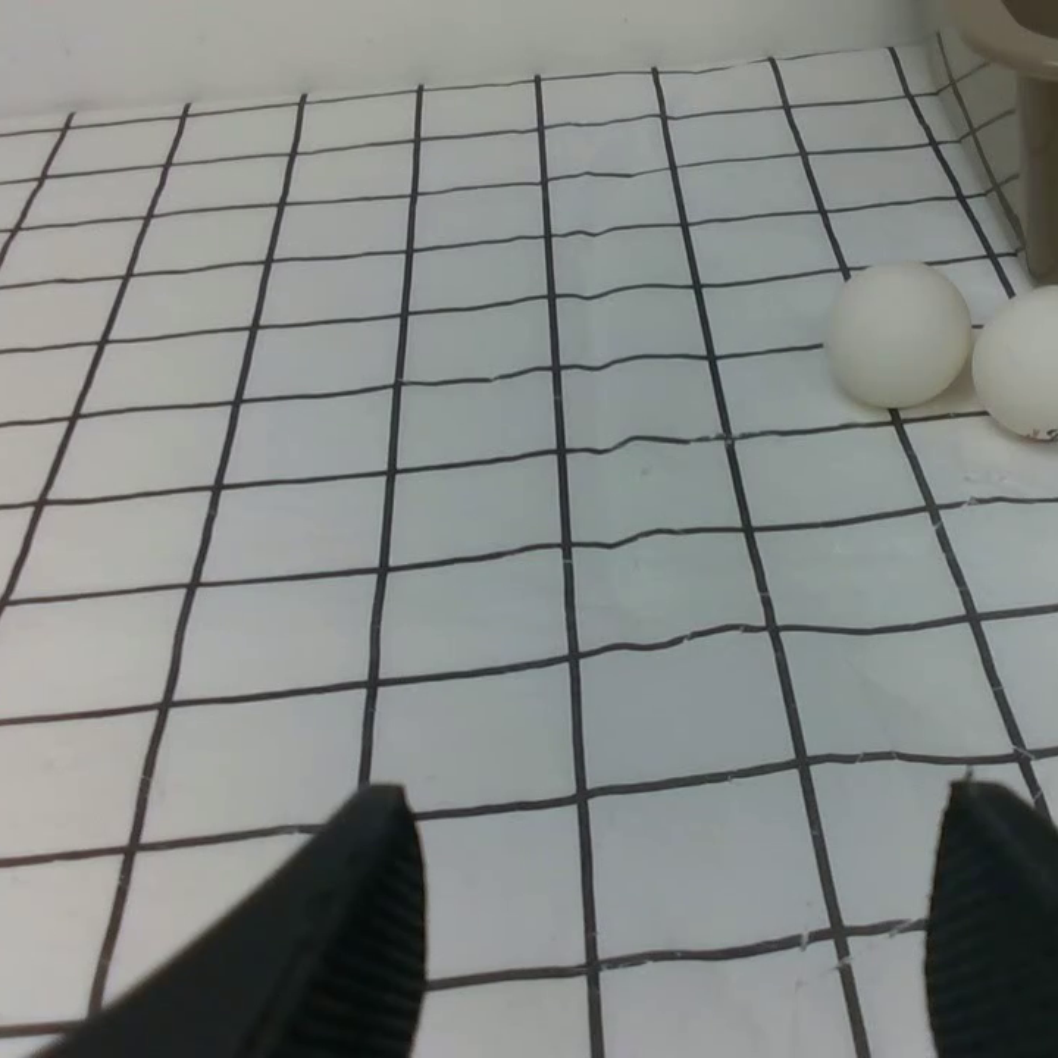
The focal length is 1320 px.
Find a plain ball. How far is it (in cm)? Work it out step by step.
Location: (900, 335)
Endpoints: (824, 339), (971, 332)
Size in pixels = √((971 - 824)² + (339 - 332)²) = 147 px
True size ≈ 4.0 cm
Depth = focal length · true size / size in pixels = 1320 · 4.0 / 147 = 35.9 cm
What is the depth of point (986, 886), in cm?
10.2
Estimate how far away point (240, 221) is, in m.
0.481
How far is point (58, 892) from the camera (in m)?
0.277
